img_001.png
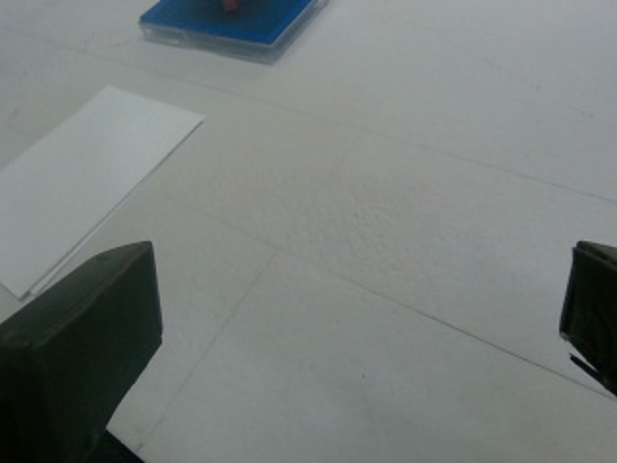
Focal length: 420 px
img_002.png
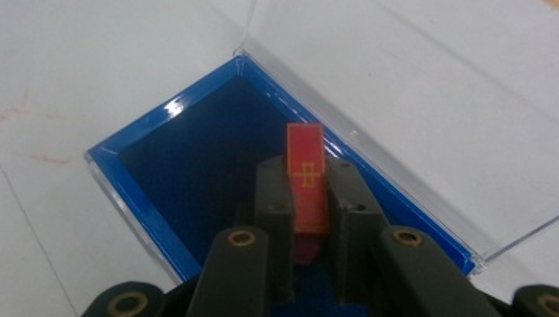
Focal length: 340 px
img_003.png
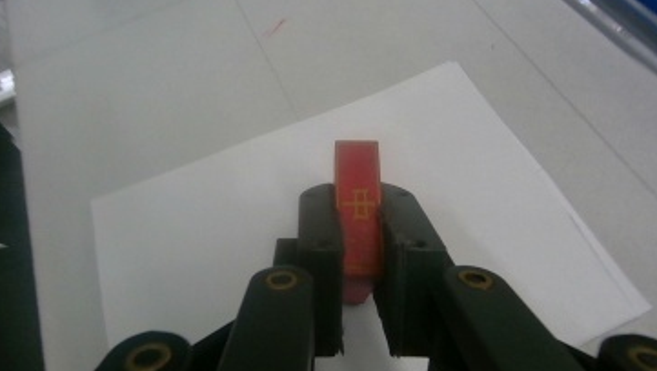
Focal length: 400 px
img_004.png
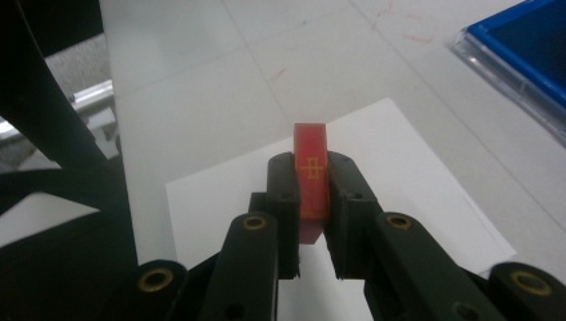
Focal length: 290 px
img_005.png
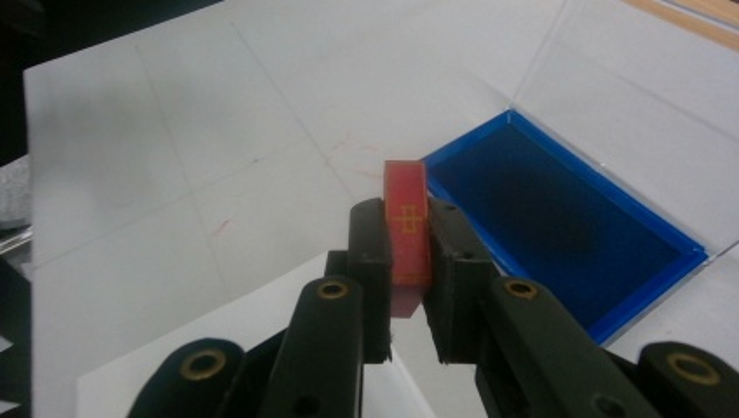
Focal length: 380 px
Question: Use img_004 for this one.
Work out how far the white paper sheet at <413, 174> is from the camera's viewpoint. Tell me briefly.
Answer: 15.8 cm from the camera.

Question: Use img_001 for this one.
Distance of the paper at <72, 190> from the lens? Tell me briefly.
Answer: 27.0 cm from the camera.

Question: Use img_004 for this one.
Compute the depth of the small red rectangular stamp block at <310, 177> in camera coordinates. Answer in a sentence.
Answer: That's 9.3 cm.

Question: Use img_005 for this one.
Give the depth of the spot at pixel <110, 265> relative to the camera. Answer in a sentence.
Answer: That's 23.6 cm.

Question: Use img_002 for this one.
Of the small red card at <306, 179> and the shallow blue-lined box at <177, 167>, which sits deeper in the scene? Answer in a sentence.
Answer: The shallow blue-lined box is the farther one.

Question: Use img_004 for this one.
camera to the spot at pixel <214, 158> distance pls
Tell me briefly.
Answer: Roughly 18.0 cm from the viewpoint.

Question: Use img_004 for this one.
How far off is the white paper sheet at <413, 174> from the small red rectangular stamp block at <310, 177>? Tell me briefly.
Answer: Around 9.0 cm.

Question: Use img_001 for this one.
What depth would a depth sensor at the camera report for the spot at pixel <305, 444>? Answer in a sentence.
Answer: The spot at pixel <305, 444> sits about 16.3 cm away.

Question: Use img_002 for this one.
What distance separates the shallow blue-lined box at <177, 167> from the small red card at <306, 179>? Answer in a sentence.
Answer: It's about 6.3 cm.

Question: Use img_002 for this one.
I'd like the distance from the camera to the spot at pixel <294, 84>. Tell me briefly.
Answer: Somewhere near 17.6 cm.

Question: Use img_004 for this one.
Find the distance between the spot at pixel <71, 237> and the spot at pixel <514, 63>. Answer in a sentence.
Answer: I get 31.6 cm.

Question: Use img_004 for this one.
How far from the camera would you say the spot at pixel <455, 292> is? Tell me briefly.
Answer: Close to 4.9 cm.

